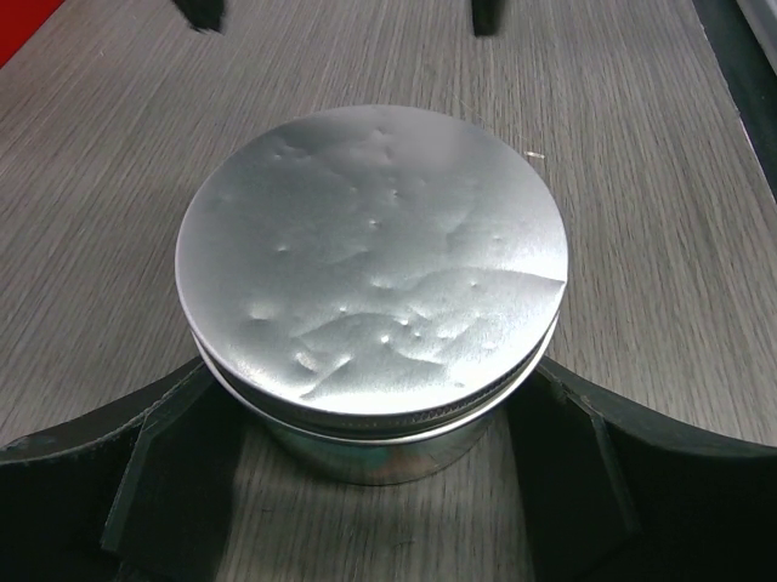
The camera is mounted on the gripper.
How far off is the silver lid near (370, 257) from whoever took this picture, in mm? Maybe 94 mm.
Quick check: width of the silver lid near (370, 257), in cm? Roughly 7.7 cm.
